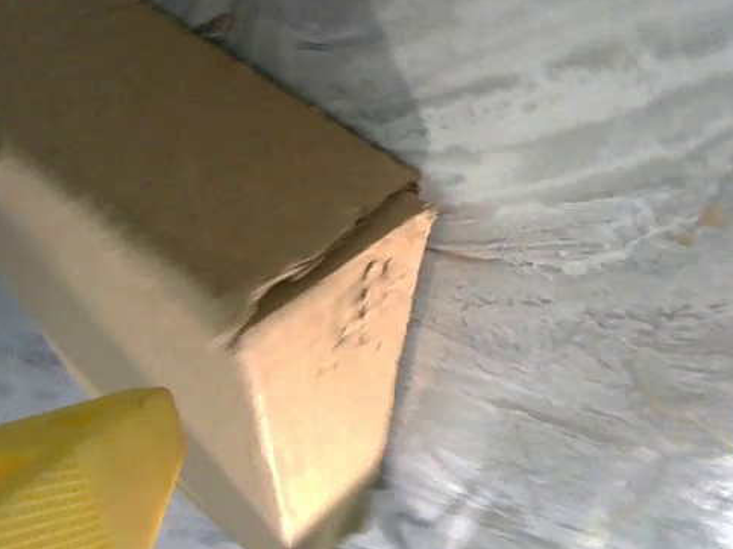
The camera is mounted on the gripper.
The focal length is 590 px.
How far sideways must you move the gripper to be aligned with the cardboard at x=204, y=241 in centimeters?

4.6 to the left

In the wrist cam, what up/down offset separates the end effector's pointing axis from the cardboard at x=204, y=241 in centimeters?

1.9 up

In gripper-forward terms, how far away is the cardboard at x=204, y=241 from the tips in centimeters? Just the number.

2.2

